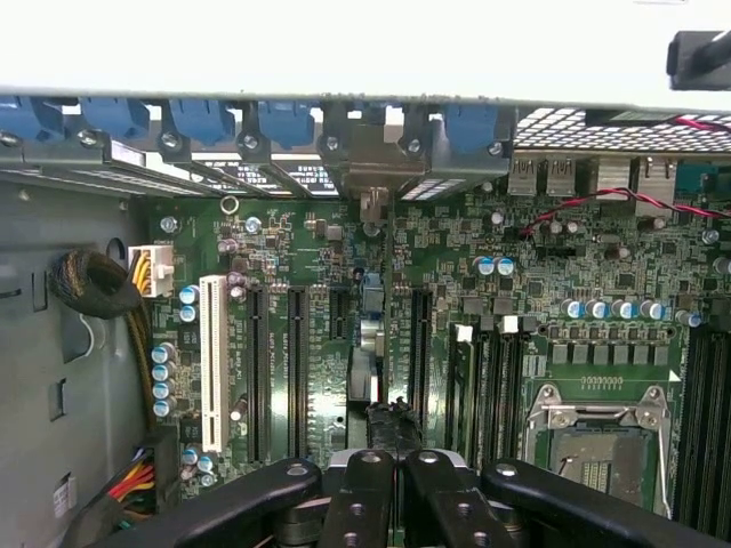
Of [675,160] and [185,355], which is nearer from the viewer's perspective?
[675,160]

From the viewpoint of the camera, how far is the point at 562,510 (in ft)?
0.281

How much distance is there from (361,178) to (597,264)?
153mm

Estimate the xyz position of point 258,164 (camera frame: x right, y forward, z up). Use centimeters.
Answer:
(-2.7, 11.6, 3.0)

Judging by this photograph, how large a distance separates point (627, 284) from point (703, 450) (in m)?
0.099

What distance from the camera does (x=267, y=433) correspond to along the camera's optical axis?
0.230m

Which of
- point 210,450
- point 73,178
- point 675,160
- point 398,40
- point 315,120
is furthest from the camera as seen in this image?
point 210,450

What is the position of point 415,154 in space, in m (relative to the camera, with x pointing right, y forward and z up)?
(0.013, 0.113, 0.031)

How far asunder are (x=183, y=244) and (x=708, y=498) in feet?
0.993

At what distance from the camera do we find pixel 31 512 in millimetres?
156

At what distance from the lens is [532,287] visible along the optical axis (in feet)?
0.738

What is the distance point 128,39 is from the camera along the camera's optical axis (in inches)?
2.74

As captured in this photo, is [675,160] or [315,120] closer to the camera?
[315,120]

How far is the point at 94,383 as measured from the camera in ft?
0.623

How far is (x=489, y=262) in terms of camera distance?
0.216m

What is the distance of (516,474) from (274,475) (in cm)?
5.2

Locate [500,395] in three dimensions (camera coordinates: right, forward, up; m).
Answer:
(0.070, 0.229, -0.060)

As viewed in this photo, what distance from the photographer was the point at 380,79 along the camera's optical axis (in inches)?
2.78

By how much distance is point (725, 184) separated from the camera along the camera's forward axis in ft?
0.715

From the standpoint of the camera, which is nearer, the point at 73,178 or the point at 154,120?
the point at 154,120

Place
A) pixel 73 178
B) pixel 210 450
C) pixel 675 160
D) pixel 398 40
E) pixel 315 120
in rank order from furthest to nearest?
pixel 210 450
pixel 675 160
pixel 73 178
pixel 315 120
pixel 398 40

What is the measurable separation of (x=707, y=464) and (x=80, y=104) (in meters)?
0.310

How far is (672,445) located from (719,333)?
0.064 m
